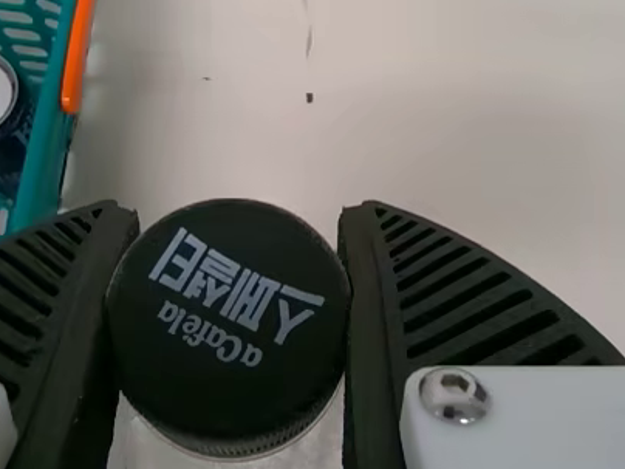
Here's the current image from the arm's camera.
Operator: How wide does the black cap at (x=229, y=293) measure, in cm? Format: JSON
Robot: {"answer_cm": 3.6}
